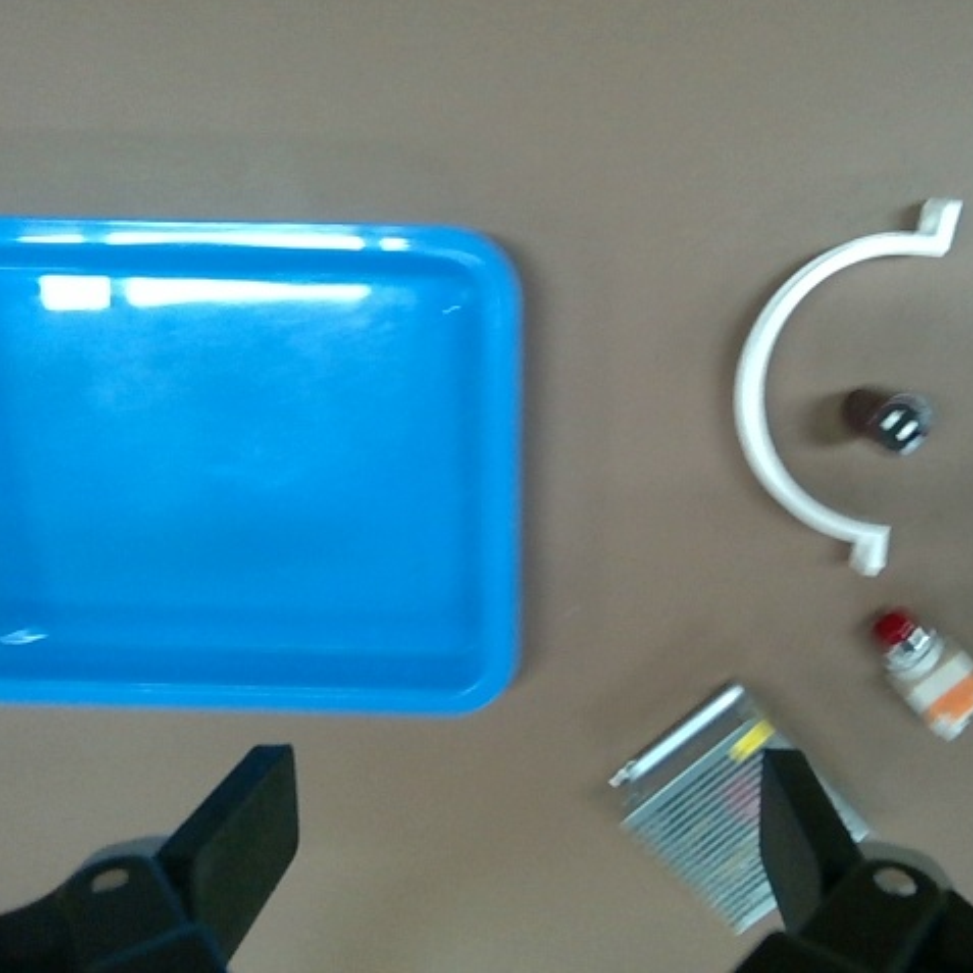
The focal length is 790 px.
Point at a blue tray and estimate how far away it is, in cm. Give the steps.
Position in the image: (219, 447)
Edge pixels: (212, 704), (222, 225)
Apparent span = √((222 − 212)² + (704 − 225)²) = 479 px
Physical span ≈ 26.3 cm
Distance from the camera = focal length × physical span ÷ apparent span = 790 × 26.3 ÷ 479 = 43.4 cm
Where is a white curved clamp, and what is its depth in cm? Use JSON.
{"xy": [931, 239], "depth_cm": 39.6}
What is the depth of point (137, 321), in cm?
42.3
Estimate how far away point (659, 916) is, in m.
0.524
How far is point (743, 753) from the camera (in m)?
0.447
